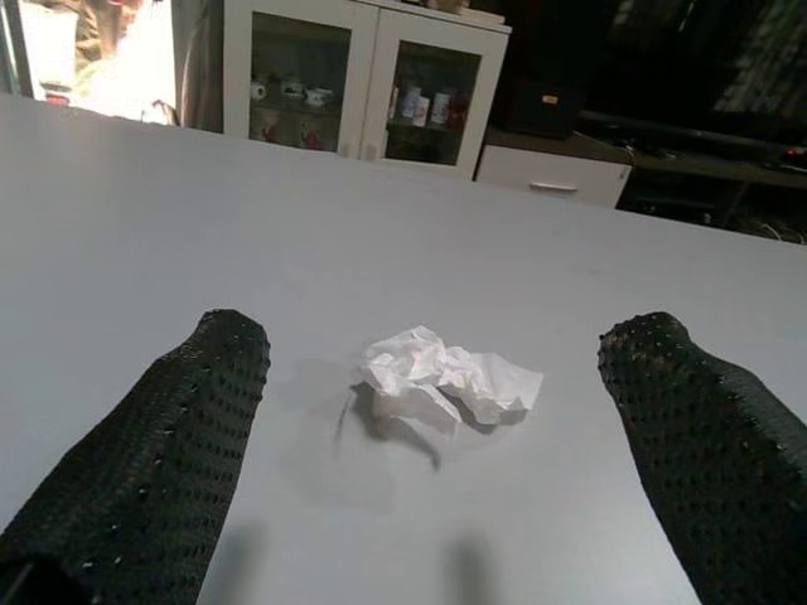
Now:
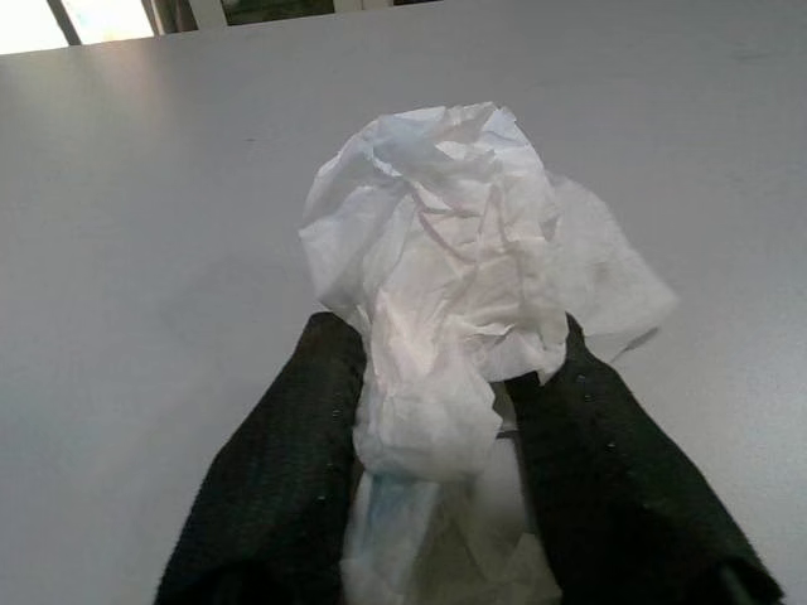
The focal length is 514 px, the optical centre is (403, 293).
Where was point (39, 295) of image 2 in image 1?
[218, 298]
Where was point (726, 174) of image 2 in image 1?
[562, 329]
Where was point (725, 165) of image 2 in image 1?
[563, 325]
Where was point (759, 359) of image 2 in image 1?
[547, 397]
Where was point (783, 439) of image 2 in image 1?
[545, 420]
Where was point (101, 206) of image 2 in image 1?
[237, 258]
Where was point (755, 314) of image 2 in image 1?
[552, 383]
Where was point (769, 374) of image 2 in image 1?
[549, 402]
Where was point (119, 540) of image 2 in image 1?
[295, 400]
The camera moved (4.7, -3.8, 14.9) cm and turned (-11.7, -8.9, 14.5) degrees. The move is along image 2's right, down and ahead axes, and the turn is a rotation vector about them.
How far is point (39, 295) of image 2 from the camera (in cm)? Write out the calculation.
In image 1: (218, 298)
Lens distortion: small
Without the rotation = (218, 298) rotated by (11.7, 8.9, -14.5) degrees = (296, 230)
Shift in x = 296 − 39 = 257 px
Pixels from centre = 296 − 403 = -107 px
Depth = (focal length × move right − pixels from centre × move ahead) ÷ shift = (514 × 4.7 − (-107) × 14.9) ÷ 257 = (2415.8 − (-1594.3)) ÷ 257 = 4010.1 ÷ 257 = 15.6 cm
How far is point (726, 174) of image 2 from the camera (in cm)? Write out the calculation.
In image 1: (562, 329)
Lens distortion: small
Without the rotation = (562, 329) rotated by (11.7, 8.9, -14.5) degrees = (648, 168)
Shift in x = 648 − 726 = -78 px
Pixels from centre = 648 − 403 = 245 px
Depth = (focal length × move right − pixels from centre × move ahead) ÷ shift = (514 × 4.7 − 245 × 14.9) ÷ (-78) = (2415.8 − 3650.5) ÷ (-78) = -1234.7 ÷ (-78) = 15.8 cm
